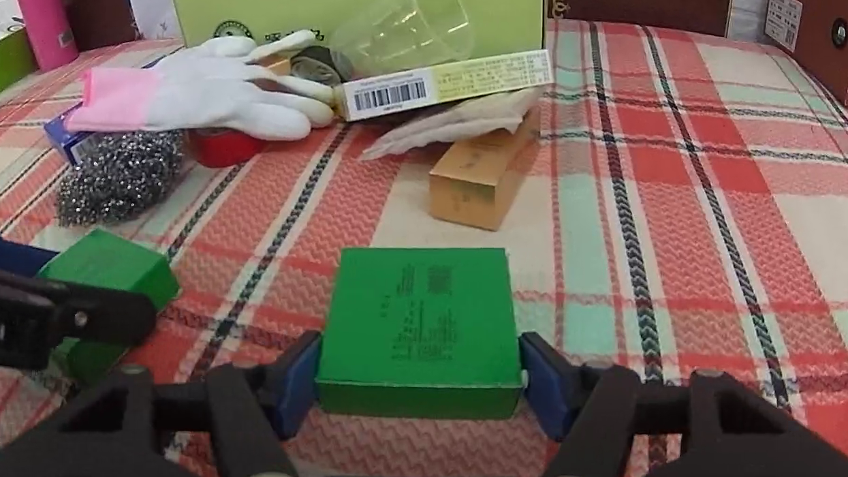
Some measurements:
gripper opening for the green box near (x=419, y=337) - 5.4 cm.
